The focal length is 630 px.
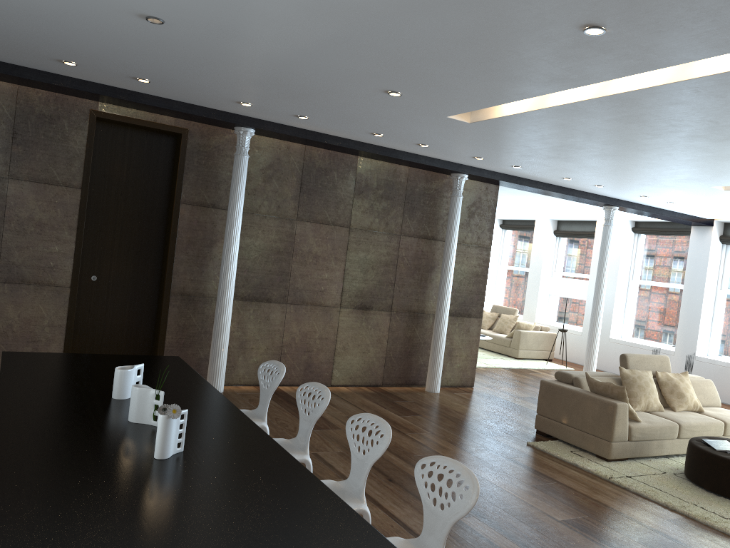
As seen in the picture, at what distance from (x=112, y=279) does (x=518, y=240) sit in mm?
10761

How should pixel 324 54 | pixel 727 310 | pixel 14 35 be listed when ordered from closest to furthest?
pixel 324 54, pixel 14 35, pixel 727 310

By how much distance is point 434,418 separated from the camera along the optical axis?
6952 millimetres

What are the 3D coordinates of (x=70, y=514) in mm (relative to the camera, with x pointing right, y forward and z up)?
(-953, 2049, -780)

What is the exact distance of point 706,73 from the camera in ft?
12.4

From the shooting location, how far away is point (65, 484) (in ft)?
7.48

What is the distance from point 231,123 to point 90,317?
8.38 ft

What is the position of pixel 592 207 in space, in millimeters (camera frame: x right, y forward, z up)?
(3945, 10983, 1158)

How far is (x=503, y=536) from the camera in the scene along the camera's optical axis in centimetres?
406

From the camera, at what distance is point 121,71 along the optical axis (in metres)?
5.44

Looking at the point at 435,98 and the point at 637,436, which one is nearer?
the point at 435,98

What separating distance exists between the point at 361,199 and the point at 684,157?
363 centimetres

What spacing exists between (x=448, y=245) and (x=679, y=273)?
574 cm

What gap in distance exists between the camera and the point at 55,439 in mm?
2732

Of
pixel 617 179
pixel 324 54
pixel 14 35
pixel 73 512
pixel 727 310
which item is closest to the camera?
pixel 73 512

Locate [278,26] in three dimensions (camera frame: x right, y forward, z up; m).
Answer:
(-0.52, 3.83, 1.50)

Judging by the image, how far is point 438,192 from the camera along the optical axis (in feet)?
27.8

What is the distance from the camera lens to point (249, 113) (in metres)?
6.52

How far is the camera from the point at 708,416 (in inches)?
277

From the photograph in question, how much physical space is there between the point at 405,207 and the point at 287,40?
14.3ft

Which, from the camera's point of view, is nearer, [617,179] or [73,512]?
[73,512]

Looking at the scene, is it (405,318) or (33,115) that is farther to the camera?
(405,318)

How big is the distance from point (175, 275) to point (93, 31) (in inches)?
119
